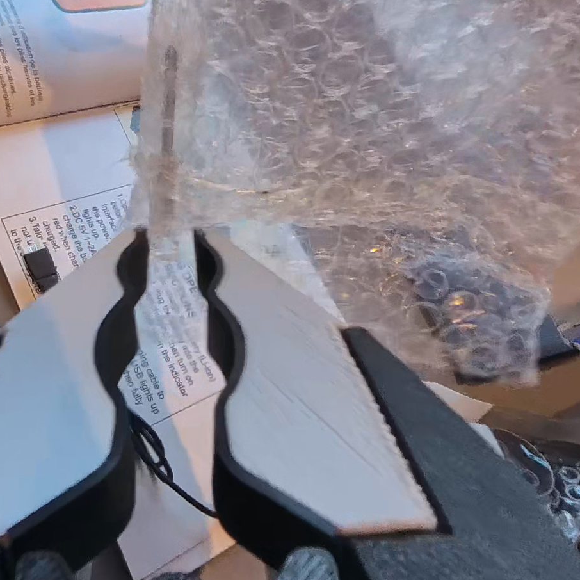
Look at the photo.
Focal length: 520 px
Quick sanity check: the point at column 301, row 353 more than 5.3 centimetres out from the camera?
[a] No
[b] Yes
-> [b]
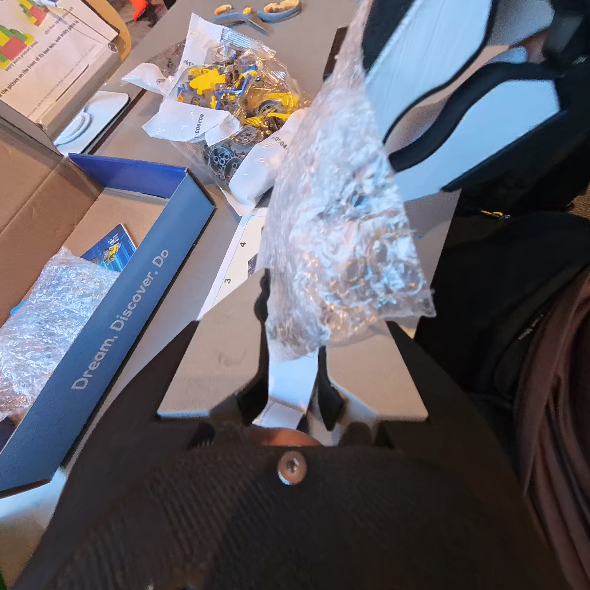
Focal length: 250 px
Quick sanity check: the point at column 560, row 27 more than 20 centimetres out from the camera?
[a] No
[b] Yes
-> [a]
